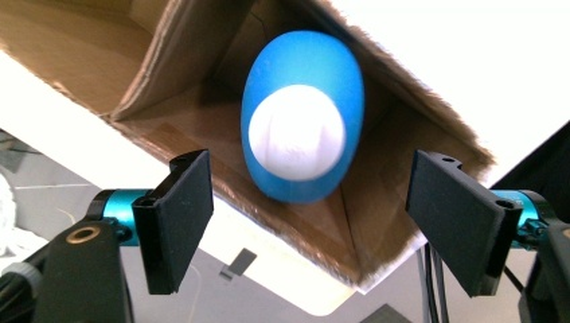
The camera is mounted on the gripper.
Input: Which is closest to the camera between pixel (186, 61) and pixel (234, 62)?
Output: pixel (186, 61)
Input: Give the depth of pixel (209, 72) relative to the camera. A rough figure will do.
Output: Roughly 253 mm.
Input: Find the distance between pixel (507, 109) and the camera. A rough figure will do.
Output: About 275 mm from the camera.
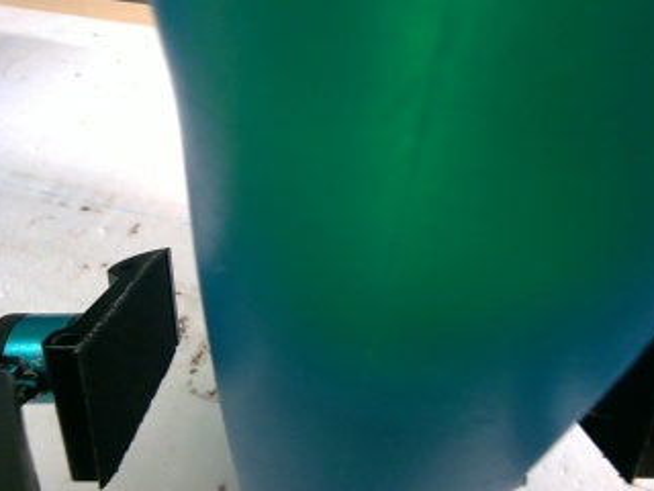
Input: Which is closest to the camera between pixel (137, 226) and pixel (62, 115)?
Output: pixel (137, 226)
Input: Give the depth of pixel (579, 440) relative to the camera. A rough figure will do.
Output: Roughly 152 mm.
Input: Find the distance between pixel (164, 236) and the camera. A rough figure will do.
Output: About 204 mm from the camera.
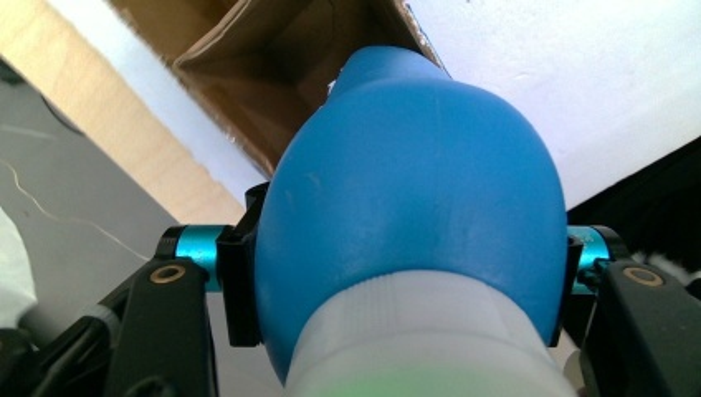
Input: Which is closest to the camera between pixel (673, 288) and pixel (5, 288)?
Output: pixel (673, 288)
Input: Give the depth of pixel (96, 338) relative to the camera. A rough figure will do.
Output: Roughly 73 mm.
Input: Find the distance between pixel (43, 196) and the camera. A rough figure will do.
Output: About 1149 mm from the camera.
